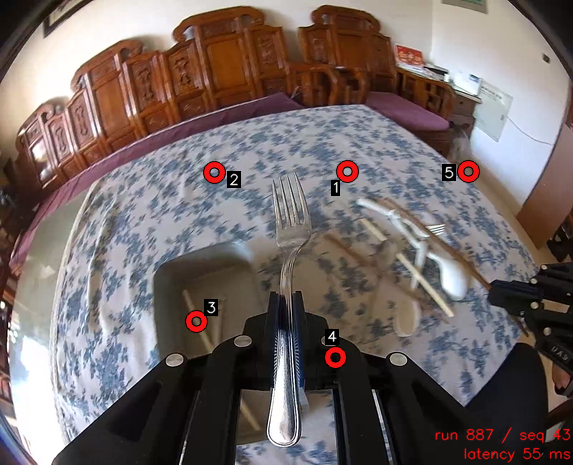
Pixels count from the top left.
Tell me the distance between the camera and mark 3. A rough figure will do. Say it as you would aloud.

Twenty-four centimetres.

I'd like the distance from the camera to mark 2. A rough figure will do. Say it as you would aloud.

Forty-three centimetres.

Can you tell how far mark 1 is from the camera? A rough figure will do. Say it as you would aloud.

Forty centimetres.

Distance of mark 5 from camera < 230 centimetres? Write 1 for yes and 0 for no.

1

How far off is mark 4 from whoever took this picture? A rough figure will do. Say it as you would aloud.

Seven centimetres.

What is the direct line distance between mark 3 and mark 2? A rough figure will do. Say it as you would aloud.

Thirty-one centimetres.

